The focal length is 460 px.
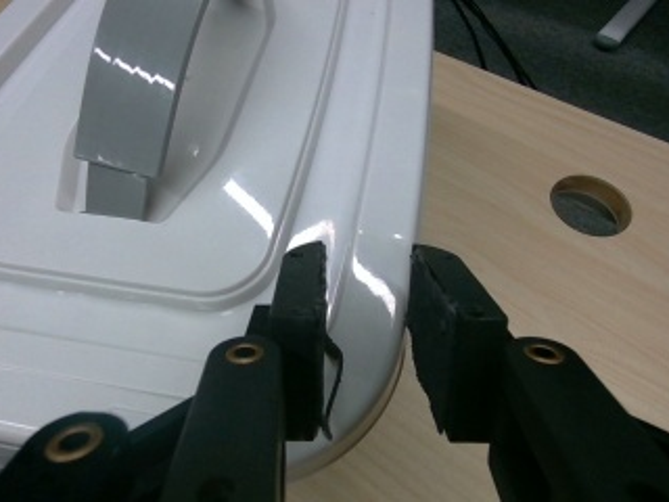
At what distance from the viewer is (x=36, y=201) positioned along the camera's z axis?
0.116 metres

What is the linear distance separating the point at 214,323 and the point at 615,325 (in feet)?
0.777

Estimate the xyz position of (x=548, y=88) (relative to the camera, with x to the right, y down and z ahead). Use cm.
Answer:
(62.3, -47.2, 132.6)

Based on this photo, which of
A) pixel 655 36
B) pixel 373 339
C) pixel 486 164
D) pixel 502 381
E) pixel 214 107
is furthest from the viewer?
pixel 655 36

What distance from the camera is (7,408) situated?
0.273 ft

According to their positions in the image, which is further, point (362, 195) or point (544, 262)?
point (544, 262)

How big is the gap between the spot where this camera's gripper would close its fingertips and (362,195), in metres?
0.020

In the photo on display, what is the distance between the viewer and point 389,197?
0.113 meters

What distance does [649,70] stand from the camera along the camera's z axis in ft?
4.466

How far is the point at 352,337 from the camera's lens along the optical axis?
92 mm

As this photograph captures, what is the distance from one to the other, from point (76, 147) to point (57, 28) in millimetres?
116

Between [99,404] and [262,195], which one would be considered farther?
[262,195]

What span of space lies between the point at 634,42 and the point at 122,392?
70.87 inches

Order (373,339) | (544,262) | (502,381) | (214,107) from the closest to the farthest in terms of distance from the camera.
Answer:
(502,381) < (373,339) < (214,107) < (544,262)

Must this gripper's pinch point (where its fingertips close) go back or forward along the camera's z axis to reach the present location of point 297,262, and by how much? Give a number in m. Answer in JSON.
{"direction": "back", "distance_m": 0.021}

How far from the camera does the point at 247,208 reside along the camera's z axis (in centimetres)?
11.6

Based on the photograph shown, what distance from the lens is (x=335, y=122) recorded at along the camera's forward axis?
141mm

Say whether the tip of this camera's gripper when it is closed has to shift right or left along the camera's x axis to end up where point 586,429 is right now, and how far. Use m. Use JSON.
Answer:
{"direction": "right", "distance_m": 0.023}

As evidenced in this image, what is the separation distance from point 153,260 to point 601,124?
344mm

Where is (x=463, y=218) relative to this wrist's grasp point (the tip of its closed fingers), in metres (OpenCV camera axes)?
(0.074, -0.027, 0.176)

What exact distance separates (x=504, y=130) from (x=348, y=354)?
0.948 feet

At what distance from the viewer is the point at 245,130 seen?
14.2 centimetres

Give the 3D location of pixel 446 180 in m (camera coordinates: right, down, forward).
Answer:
(0.075, -0.047, 0.304)

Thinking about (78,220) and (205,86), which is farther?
(205,86)

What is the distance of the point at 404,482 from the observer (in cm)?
20.9

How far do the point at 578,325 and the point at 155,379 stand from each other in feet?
0.766

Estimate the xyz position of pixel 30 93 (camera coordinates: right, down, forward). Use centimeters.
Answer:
(-10.9, -5.7, 16.0)
